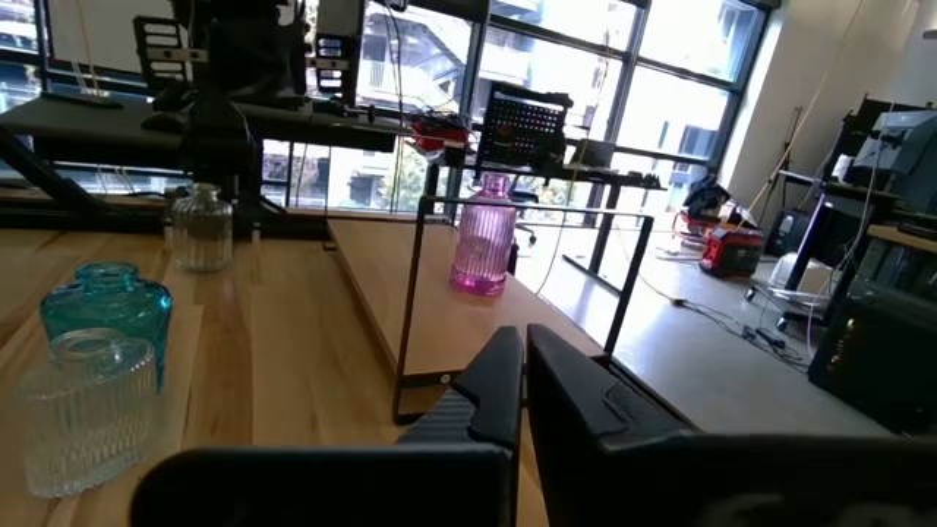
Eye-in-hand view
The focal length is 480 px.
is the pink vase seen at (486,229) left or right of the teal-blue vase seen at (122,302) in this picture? right
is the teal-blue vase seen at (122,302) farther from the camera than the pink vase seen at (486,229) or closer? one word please closer
